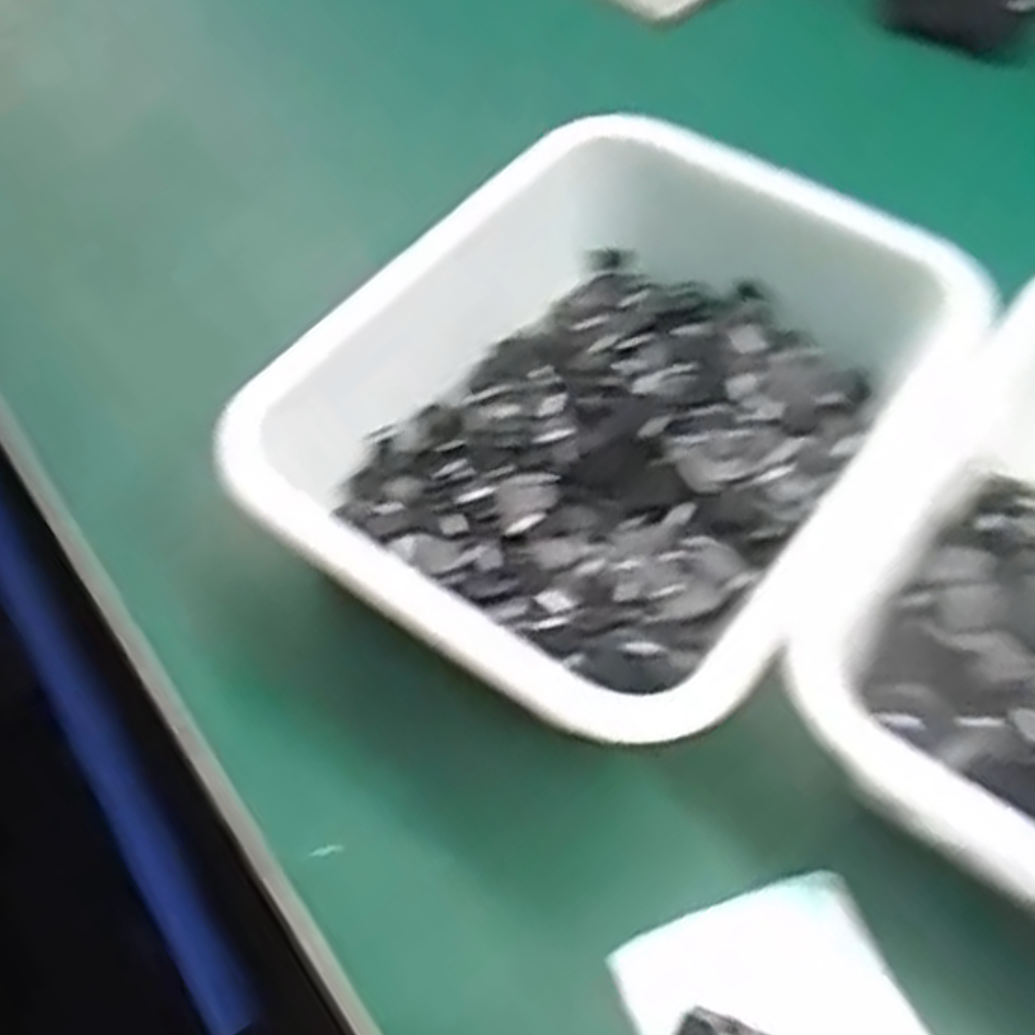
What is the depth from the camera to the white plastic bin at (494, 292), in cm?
45.2
